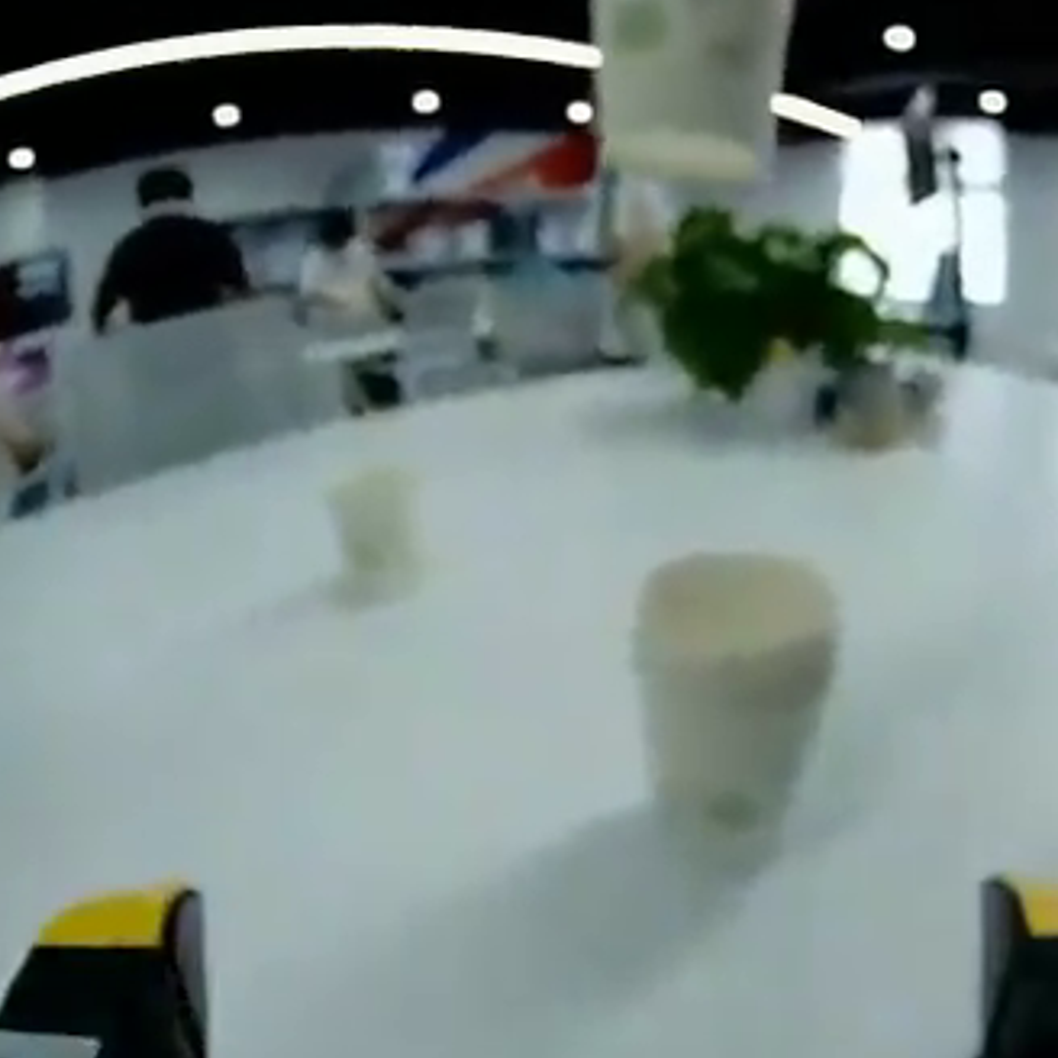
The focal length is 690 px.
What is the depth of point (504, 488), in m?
0.711
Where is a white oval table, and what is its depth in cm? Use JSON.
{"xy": [279, 775], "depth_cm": 31.2}
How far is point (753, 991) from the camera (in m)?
0.198
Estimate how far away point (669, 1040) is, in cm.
18.4
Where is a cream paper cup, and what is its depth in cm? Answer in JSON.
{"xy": [737, 682], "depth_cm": 20.8}
